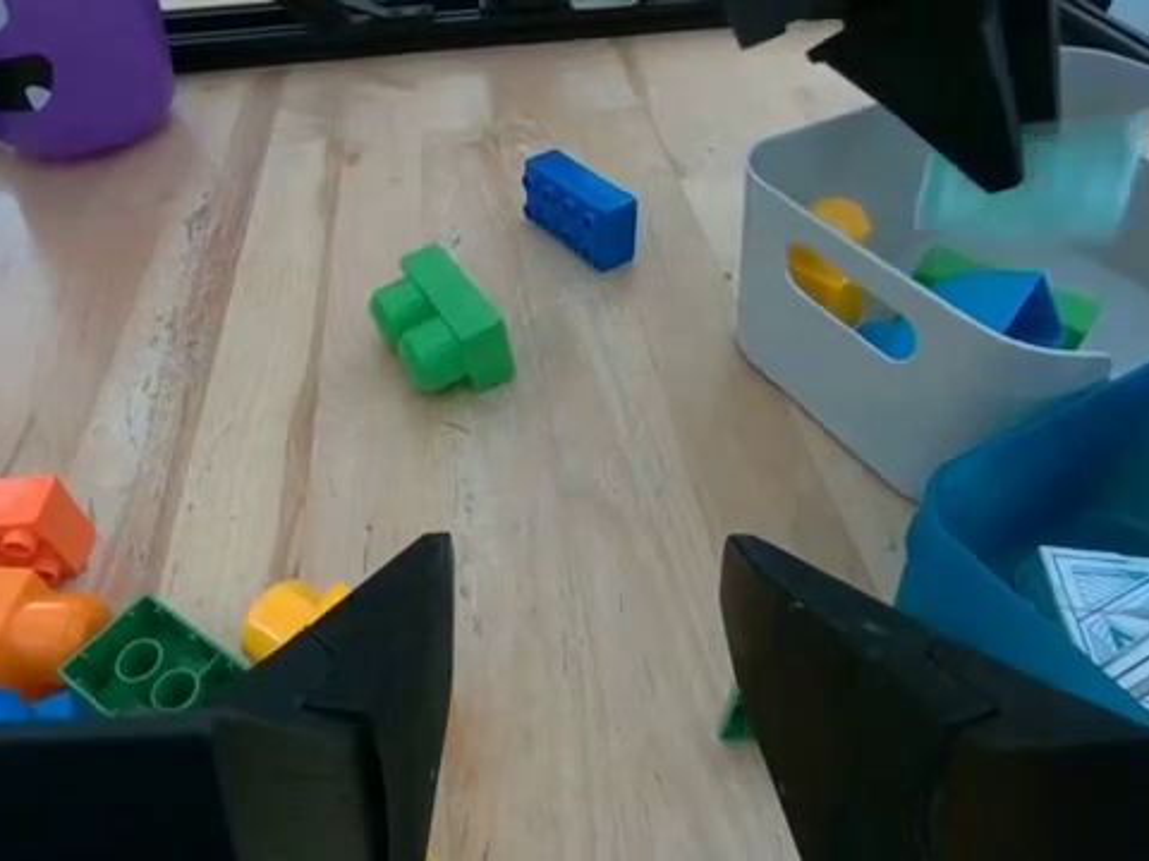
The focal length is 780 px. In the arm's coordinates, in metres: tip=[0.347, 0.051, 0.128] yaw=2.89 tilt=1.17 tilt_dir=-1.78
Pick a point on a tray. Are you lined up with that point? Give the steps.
Tray: pixel (803, 312)
Going straight down, the gripper lands: below the picture
Gap right in the picture ≈ 0.079 m
Gap up in the picture ≈ 0.157 m
Picture right, in the arm's axes = (cos(yaw), sin(yaw)) = (cos(2.89), sin(2.89)) = (-0.969, 0.249)
Picture up, in the arm's axes = (-sin(yaw), cos(yaw)) = (-0.249, -0.969)
Move = gap right · picture right + gap up · picture up = 0.079 · (-0.969, 0.249) + 0.157 · (-0.249, -0.969) = (-0.116, -0.132) m
New position = tip + move = (0.347, 0.051) + (-0.116, -0.132) = (0.231, -0.081) m
Length of the move = √((-0.116)² + (-0.132)²) = 0.176 m
Lined up (within 0.02 m)? 0.176 ≥ 0.02, so no
